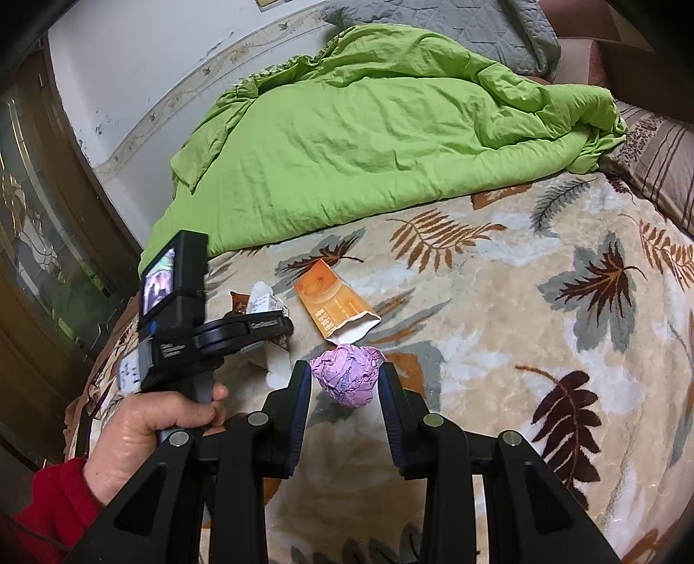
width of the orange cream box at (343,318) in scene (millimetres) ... 48
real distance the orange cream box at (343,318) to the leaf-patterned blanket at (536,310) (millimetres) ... 179
